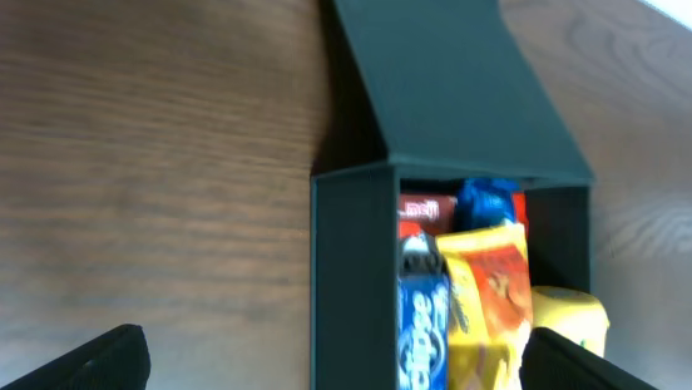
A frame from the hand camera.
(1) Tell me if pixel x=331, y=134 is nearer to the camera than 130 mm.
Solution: no
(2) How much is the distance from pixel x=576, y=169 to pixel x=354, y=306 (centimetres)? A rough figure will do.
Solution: about 20 cm
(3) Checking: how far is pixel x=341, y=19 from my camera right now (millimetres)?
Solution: about 238 mm
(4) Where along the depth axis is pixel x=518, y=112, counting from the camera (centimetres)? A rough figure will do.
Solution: about 30 cm
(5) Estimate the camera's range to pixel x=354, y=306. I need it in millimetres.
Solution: about 227 mm
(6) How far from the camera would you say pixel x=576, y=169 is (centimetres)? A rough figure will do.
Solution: about 30 cm
